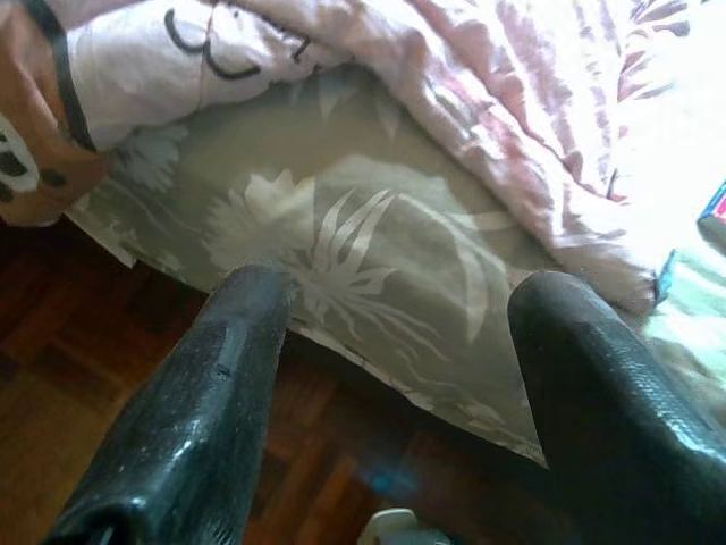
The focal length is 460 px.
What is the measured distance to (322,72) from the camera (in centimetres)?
28.8

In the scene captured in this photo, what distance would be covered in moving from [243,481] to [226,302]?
0.095 feet

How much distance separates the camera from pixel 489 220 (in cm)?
27.5

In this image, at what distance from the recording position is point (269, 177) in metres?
0.29

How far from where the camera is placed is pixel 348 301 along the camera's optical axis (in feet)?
1.10

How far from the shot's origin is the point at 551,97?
0.908ft

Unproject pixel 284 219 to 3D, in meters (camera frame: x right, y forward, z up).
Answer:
(-0.052, 0.294, 0.034)

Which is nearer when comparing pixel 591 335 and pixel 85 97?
pixel 591 335

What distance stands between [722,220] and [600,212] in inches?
3.53

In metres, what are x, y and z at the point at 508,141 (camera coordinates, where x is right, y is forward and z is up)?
(0.084, 0.266, 0.077)

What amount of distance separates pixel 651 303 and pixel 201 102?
279mm

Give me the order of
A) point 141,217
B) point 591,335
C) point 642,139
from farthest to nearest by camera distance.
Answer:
point 141,217, point 642,139, point 591,335

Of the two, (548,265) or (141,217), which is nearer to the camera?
(548,265)

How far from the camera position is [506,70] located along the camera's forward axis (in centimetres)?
26.9

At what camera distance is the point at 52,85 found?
24.2 cm

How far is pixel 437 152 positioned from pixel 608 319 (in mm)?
219

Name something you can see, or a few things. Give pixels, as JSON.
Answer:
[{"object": "wooden floor", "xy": [69, 385]}]

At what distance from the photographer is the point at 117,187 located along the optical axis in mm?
366
